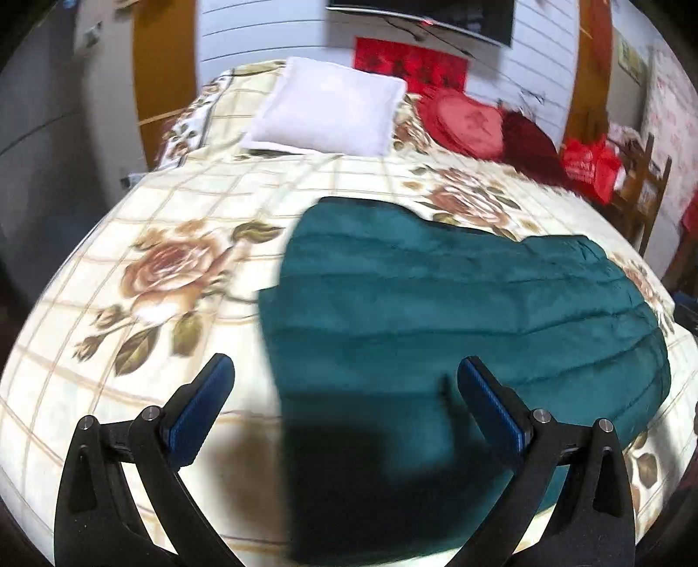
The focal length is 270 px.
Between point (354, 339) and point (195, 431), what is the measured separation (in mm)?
103

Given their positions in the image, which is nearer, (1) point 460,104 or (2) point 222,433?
(2) point 222,433

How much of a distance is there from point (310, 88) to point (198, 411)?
2.597ft

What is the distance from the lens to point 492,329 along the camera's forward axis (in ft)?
0.508

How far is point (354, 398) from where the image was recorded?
5.04 inches

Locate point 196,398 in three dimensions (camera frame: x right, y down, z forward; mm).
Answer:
(-51, 39, 76)

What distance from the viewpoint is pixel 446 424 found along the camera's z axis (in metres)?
0.115

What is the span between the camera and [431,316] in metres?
0.162

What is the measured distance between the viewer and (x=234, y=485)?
0.448 ft

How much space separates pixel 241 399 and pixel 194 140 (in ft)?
2.569

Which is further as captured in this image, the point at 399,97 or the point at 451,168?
the point at 399,97

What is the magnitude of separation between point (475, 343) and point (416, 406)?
5.6 cm

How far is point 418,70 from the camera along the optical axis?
2.636 ft

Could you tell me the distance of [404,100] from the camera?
0.845 m

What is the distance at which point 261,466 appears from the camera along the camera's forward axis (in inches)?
5.91

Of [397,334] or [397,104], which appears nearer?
[397,334]

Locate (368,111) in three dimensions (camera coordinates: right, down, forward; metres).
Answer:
(0.065, -0.481, 0.632)

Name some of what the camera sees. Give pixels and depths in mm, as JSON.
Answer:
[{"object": "teal quilted puffer jacket", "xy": [458, 314], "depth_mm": 161}, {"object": "white pillow", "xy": [331, 109], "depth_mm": 605}, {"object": "wide bed", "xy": [183, 208], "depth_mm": 389}, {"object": "red cushion", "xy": [466, 121], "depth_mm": 848}]
